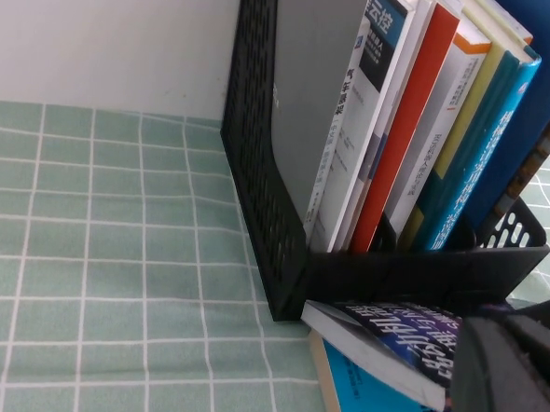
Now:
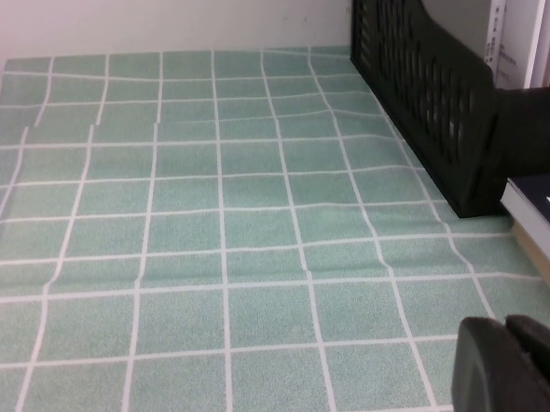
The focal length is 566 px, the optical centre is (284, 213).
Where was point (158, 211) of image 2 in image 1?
[26, 295]
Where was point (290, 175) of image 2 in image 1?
[147, 264]
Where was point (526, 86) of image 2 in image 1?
[329, 250]
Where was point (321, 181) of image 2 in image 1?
[173, 273]
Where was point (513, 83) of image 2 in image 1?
[322, 243]
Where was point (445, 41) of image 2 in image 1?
[282, 191]
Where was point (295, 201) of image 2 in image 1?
[148, 294]
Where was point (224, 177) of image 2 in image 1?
[89, 261]
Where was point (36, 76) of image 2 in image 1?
out of view
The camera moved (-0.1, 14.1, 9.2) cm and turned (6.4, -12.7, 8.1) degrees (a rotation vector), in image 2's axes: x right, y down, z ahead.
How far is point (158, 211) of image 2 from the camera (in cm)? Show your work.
Match in image 1: (26, 295)
Lens distortion: small
Without the rotation = (26, 295) rotated by (-6.4, 12.7, -8.1) degrees = (178, 379)
Disparity in y = 379 - 211 = 168 px
Pixels from centre = 379 - 213 = 166 px
Depth = (focal length * move down - pixels from centre * move ahead) / disparity = (566 * 14.1 - 166 * 9.2) / 168 = (7980.6 - 1527.2) / 168 = 6453.4 / 168 = 38.4 cm
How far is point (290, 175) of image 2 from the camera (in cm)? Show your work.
Match in image 1: (147, 264)
Lens distortion: small
Without the rotation = (147, 264) rotated by (-6.4, 12.7, -8.1) degrees = (286, 336)
Disparity in y = 336 - 175 = 161 px
Pixels from centre = 336 - 213 = 123 px
Depth = (focal length * move down - pixels from centre * move ahead) / disparity = (566 * 14.1 - 123 * 9.2) / 161 = (7980.6 - 1131.6) / 161 = 6849 / 161 = 42.5 cm
